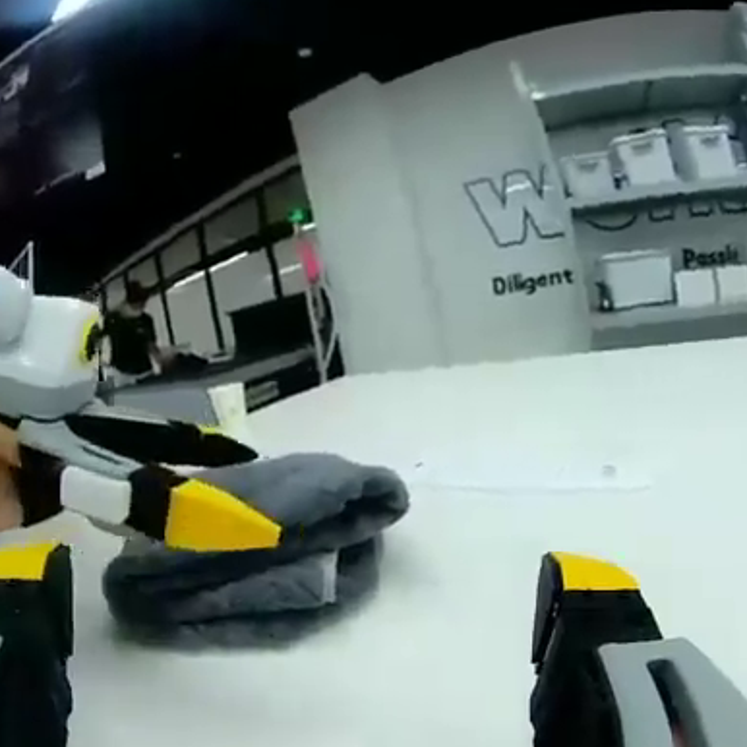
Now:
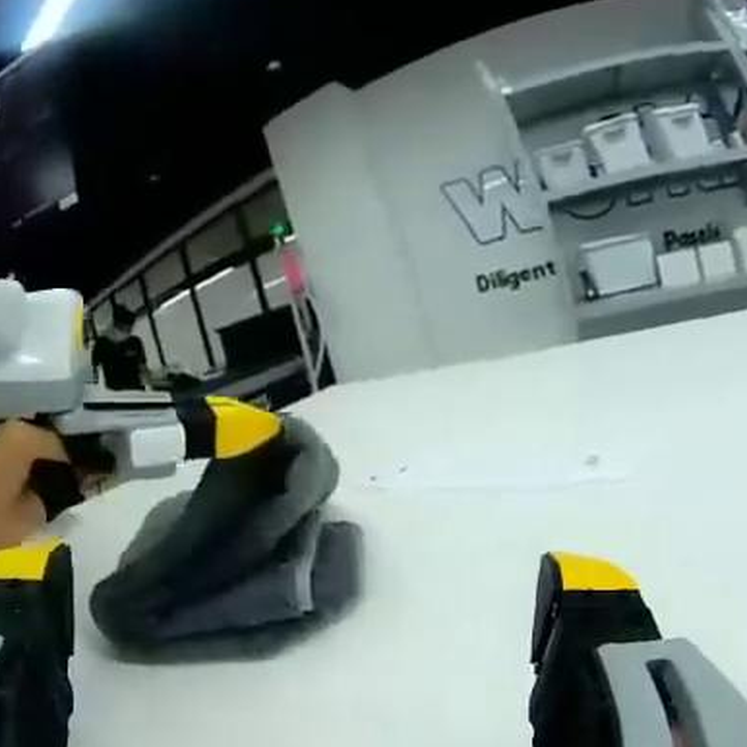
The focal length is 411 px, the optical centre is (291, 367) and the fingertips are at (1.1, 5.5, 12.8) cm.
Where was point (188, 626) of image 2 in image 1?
[202, 610]
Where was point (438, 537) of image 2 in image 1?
[455, 534]
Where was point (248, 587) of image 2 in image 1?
[265, 576]
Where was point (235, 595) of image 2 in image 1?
[250, 582]
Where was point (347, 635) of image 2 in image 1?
[362, 627]
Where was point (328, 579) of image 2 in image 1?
[344, 570]
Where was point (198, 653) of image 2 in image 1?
[211, 638]
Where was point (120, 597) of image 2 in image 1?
[132, 577]
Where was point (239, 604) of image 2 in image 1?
[254, 591]
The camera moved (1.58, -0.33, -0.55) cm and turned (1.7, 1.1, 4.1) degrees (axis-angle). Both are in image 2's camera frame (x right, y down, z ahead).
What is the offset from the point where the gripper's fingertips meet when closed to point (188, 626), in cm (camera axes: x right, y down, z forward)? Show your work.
Same point in image 1: (202, 610)
Lens distortion: too large to triangulate
Depth by eye ≈ 21.7 cm
Right of the camera ≈ -6.5 cm
Down from the camera ≈ 16.4 cm
Offset = (right, down, depth) − fingertips = (-6.5, 16.4, 21.7) − (1.1, 5.5, 12.8) = (-7.6, 10.9, 8.9) cm
Between the fingers? no
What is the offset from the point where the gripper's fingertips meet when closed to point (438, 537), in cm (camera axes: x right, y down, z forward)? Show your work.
Same point in image 1: (455, 534)
Lens distortion: too large to triangulate
Depth by eye ≈ 27.8 cm
Right of the camera ≈ 11.1 cm
Down from the camera ≈ 12.8 cm
Offset = (right, down, depth) − fingertips = (11.1, 12.8, 27.8) − (1.1, 5.5, 12.8) = (10.0, 7.3, 15.0) cm
Between the fingers? no
